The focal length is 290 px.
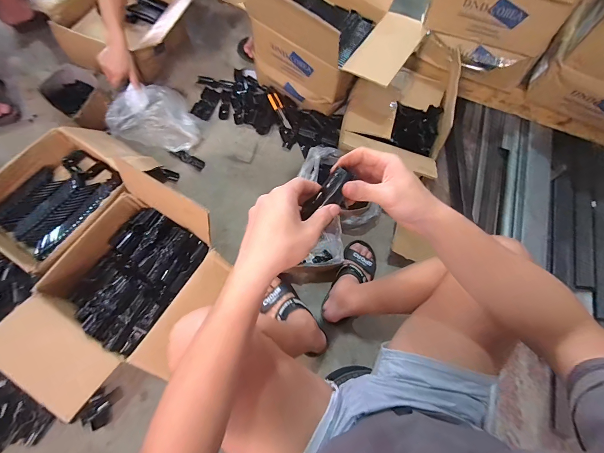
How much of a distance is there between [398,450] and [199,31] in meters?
1.484

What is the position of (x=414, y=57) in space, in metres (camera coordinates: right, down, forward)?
(0.354, -0.532, 0.925)

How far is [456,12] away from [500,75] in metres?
0.239

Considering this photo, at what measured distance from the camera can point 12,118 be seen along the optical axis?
0.992m

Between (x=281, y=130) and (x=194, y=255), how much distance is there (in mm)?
513

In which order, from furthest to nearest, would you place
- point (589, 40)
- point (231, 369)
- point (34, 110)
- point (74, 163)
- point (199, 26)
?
point (199, 26) → point (34, 110) → point (74, 163) → point (589, 40) → point (231, 369)

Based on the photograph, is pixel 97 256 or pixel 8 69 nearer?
pixel 97 256

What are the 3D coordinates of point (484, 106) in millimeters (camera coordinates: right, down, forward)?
(624, -410, 1000)

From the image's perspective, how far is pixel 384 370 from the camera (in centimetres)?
55.4

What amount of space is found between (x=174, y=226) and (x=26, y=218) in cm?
45.1

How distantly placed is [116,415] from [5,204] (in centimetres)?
64.2

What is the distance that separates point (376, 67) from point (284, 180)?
41.9 centimetres

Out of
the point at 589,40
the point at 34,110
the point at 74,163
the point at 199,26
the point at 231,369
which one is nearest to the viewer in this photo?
the point at 231,369

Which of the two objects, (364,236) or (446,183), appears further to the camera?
(446,183)

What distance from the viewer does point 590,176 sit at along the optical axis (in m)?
0.917

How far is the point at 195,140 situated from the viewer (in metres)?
0.962

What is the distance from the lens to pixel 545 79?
0.813 m

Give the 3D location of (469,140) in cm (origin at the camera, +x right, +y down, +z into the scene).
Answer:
(58.6, -30.3, 102.4)

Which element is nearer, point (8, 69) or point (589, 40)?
point (589, 40)

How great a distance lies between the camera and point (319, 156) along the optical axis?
83.6 cm

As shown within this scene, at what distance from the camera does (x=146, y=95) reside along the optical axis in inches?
39.01

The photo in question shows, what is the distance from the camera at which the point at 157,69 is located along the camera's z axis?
103.7cm

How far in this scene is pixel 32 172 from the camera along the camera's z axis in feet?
2.788
